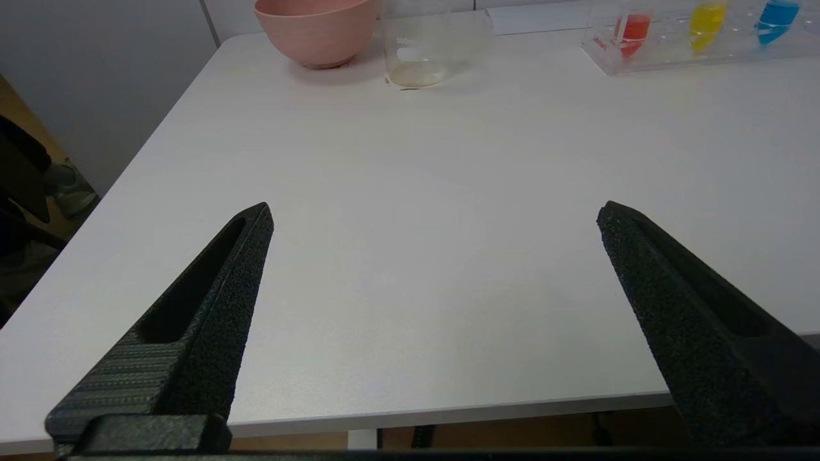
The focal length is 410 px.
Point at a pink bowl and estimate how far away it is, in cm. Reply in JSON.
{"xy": [317, 29], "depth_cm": 44.9}
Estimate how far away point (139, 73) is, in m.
0.703
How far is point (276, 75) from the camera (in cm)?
50.3
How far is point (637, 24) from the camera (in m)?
0.418
